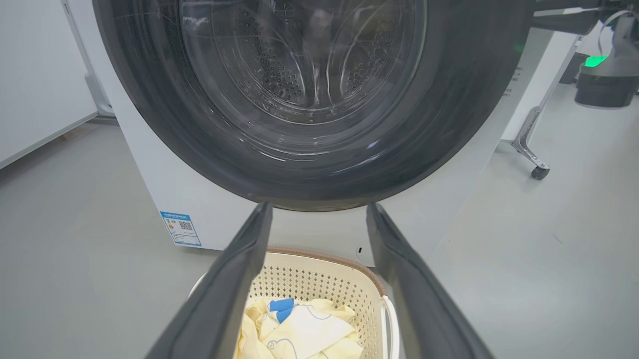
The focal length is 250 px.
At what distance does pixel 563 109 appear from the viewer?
168.1 cm

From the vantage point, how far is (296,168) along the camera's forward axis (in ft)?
1.256

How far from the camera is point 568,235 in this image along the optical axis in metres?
0.698

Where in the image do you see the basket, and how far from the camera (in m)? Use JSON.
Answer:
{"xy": [320, 279], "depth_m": 0.460}

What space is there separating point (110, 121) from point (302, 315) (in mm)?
1307

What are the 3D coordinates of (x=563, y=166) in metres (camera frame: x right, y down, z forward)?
(1.076, -0.035, 1.035)

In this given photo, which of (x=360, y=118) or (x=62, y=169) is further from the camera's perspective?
(x=62, y=169)

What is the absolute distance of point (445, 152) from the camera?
0.314 metres

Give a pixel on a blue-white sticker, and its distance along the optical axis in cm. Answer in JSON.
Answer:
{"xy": [180, 229], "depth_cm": 53.0}

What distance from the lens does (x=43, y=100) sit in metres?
0.824

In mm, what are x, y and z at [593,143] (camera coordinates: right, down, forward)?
(1484, -165, 1252)

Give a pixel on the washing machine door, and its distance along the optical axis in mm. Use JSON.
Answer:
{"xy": [464, 124], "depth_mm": 290}

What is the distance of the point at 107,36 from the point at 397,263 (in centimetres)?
39.3

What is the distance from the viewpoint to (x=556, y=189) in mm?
890

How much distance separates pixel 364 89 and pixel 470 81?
5.21 inches

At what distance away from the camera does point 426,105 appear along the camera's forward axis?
0.301m

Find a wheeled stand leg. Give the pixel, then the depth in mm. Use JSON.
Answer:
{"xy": [531, 154], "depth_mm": 976}

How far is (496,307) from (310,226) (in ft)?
1.445

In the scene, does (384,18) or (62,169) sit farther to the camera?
(62,169)

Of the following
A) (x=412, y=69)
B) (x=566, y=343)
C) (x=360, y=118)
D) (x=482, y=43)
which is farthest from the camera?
(x=566, y=343)

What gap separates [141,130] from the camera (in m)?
0.389
